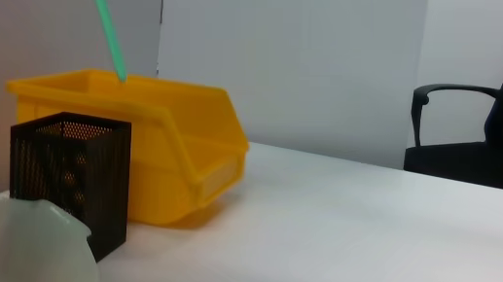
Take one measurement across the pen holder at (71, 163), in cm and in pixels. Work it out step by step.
True span ≈ 9.7 cm
Edge pixels: (10, 183), (128, 188)
Apparent span = √((128 − 10)² + (188 − 183)²) = 118 px
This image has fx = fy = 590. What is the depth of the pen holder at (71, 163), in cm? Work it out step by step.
Depth = focal length × true span ÷ apparent span = 590 × 9.7 ÷ 118 = 48.5 cm
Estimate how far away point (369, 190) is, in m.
0.729
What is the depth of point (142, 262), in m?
0.497
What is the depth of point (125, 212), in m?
0.526
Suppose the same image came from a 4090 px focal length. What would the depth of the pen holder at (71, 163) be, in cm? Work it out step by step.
Depth = focal length × true span ÷ apparent span = 4090 × 9.7 ÷ 118 = 336.2 cm
